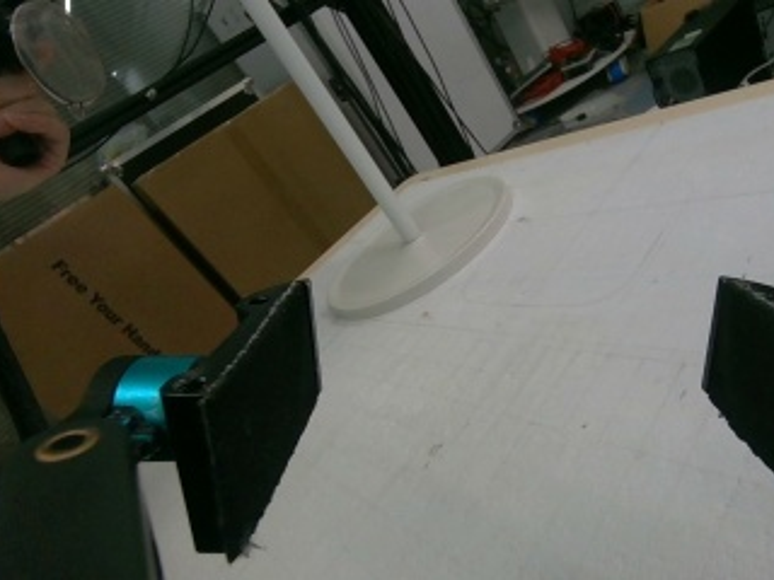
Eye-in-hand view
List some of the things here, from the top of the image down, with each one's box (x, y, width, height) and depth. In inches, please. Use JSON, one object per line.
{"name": "brown cardboard box", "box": [135, 85, 237, 210], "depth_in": 74.6}
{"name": "white round-base stand", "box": [329, 176, 184, 143], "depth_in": 19.4}

